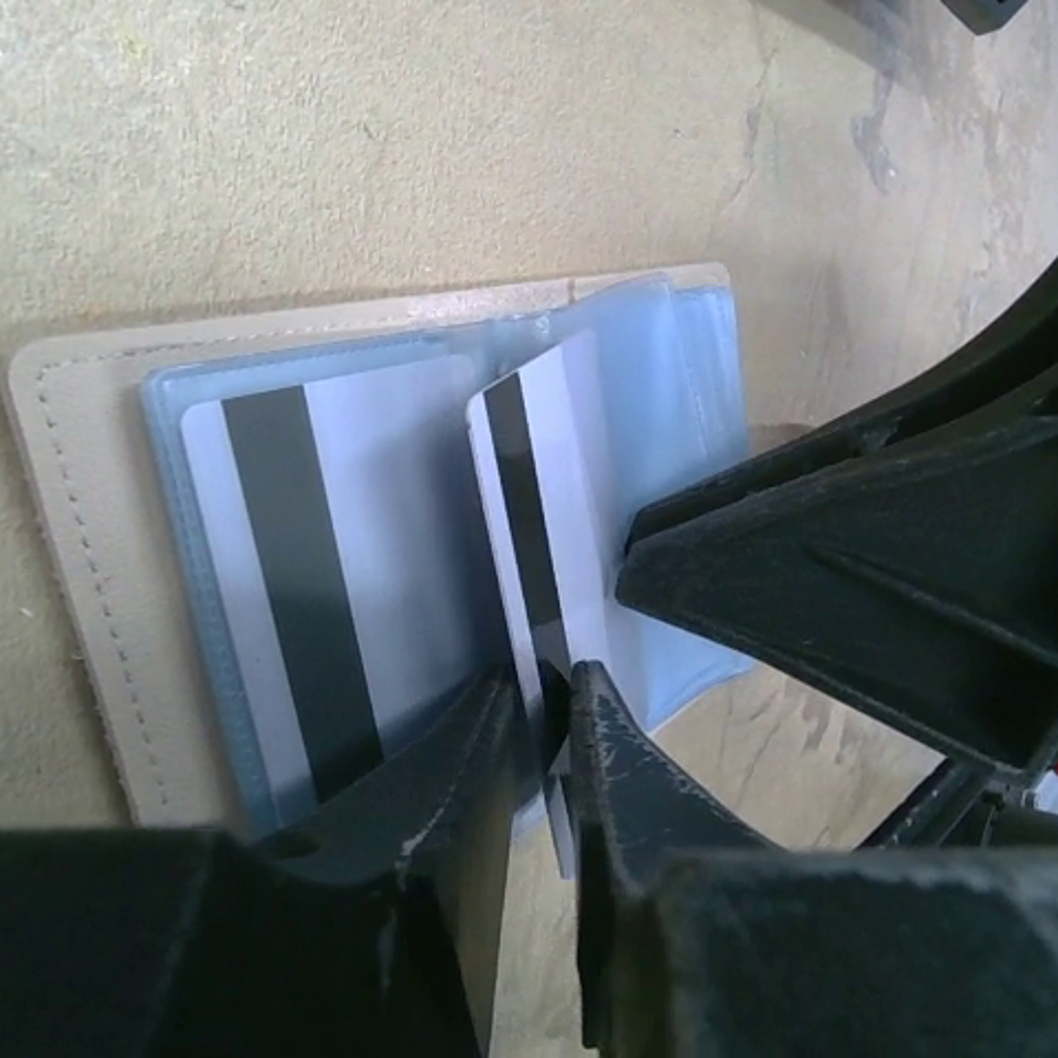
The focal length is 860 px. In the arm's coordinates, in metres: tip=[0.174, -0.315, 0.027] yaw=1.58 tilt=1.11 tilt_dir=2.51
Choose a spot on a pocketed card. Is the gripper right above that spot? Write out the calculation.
Pocketed card: at (331, 483)
Spot straight below the gripper: (543, 680)
Offset right in the picture ≈ -0.038 m
Offset up in the picture ≈ 0.033 m
Picture right, in the arm's axes = (cos(yaw), sin(yaw)) = (cos(1.58), sin(1.58)) = (-0.009, 1.000)
Picture up, in the arm's axes = (-sin(yaw), cos(yaw)) = (-1.000, -0.009)
Move = offset right × picture right + offset up × picture up = -0.038 × (-0.009, 1.000) + 0.033 × (-1.000, -0.009) = (-0.033, -0.038) m
New position = tip + move = (0.174, -0.315) + (-0.033, -0.038) = (0.141, -0.353) m
Distance to move = √((-0.033)² + (-0.038)²) = 0.050 m
Lined up (within 0.02 m)? 0.050 ≥ 0.02, so no
